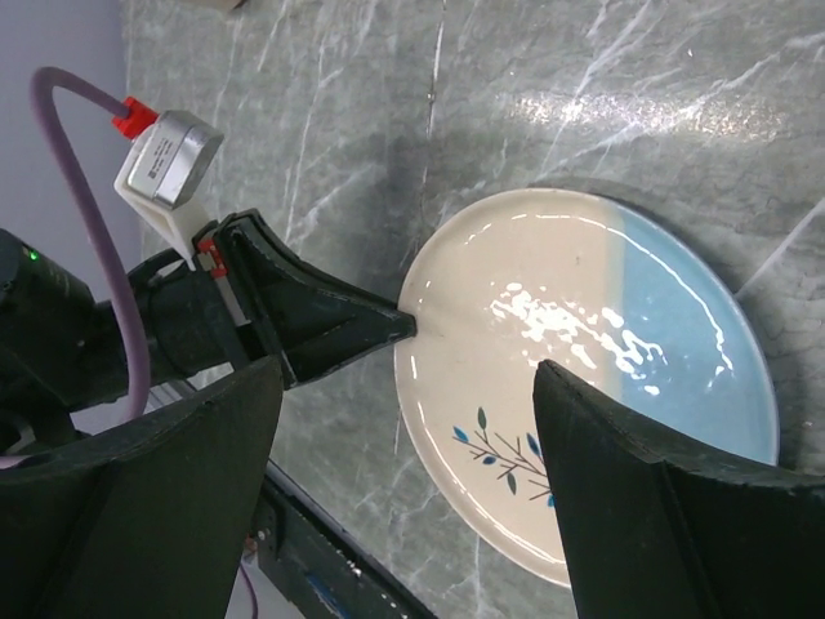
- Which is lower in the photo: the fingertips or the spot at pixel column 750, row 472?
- the spot at pixel column 750, row 472
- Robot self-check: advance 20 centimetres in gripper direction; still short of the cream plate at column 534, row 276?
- no
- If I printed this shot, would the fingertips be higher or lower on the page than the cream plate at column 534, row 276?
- lower
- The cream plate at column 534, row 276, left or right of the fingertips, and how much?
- right by 2.4 inches
